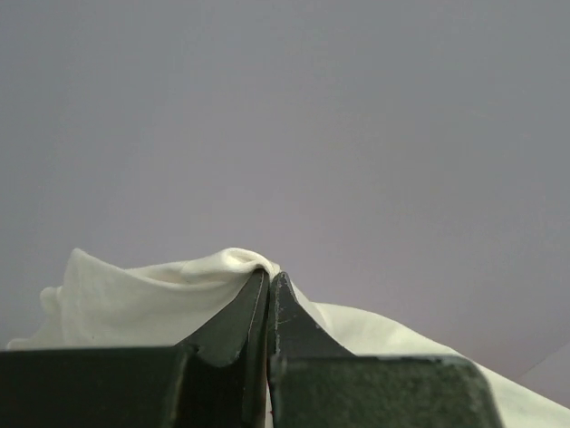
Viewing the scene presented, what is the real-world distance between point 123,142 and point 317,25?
22.3 cm

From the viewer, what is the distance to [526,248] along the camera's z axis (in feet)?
1.81

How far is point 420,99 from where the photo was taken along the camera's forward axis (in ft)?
1.27

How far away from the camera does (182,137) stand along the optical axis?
366mm

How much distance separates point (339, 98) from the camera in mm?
370

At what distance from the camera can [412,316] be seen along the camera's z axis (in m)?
0.61

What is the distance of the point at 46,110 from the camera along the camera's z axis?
0.33m

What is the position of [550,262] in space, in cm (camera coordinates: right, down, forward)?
(44.9, 8.2, 58.3)

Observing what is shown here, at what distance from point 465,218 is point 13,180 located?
0.55m

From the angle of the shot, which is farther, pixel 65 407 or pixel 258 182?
pixel 258 182

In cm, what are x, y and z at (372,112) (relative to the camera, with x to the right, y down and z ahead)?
(9.6, -11.0, 38.5)

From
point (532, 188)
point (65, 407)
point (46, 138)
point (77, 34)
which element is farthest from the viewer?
point (532, 188)

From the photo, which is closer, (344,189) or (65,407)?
(65,407)

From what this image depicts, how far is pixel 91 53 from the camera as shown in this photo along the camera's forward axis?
0.31 meters

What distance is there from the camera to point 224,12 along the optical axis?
0.31m

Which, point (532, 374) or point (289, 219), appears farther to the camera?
point (532, 374)

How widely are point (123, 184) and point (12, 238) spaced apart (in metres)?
0.15

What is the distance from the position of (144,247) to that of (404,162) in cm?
33.5

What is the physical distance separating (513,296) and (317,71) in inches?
21.52

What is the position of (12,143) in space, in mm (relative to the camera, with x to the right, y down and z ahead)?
(-265, -68, 345)

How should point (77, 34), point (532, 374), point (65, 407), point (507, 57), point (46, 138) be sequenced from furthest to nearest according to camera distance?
1. point (532, 374)
2. point (507, 57)
3. point (46, 138)
4. point (77, 34)
5. point (65, 407)

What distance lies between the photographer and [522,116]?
0.42 m

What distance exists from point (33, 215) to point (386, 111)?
407 millimetres
